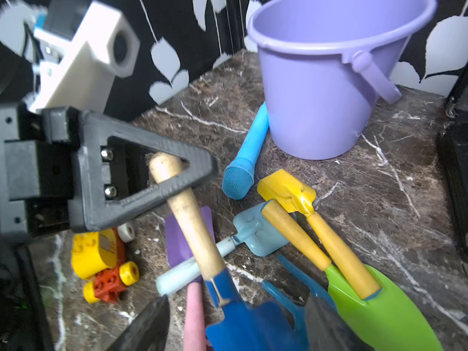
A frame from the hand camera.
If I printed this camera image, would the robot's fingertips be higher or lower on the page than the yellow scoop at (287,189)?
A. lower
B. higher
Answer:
A. lower
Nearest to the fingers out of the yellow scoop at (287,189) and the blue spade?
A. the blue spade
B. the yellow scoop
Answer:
A. the blue spade
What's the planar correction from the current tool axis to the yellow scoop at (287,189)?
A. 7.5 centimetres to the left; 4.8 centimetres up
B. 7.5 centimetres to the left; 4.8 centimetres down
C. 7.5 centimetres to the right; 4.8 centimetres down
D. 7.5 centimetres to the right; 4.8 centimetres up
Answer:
C. 7.5 centimetres to the right; 4.8 centimetres down
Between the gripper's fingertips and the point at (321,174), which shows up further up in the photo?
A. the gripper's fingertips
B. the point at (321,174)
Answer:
B. the point at (321,174)
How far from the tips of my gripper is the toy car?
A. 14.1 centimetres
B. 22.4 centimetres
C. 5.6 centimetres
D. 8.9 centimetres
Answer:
B. 22.4 centimetres
